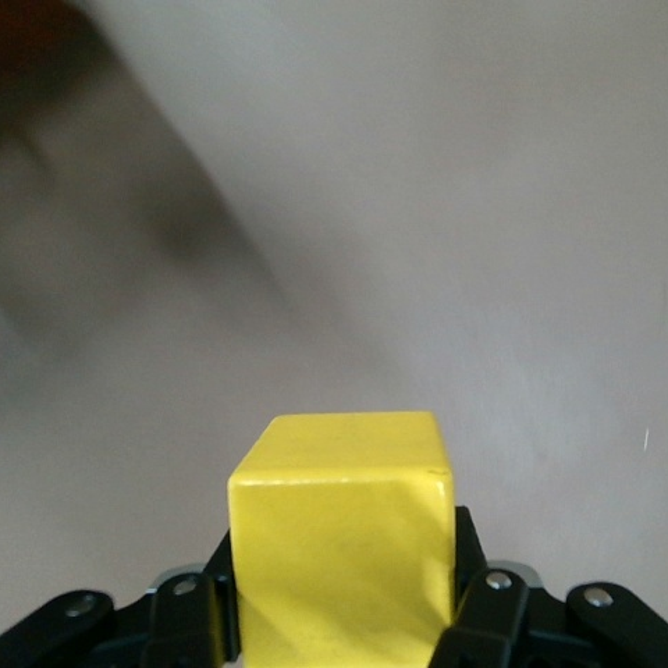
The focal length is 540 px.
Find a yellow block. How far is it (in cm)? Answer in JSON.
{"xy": [341, 500], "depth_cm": 11.7}
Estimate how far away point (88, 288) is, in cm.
38.2
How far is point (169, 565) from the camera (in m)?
0.398
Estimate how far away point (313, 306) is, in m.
0.383
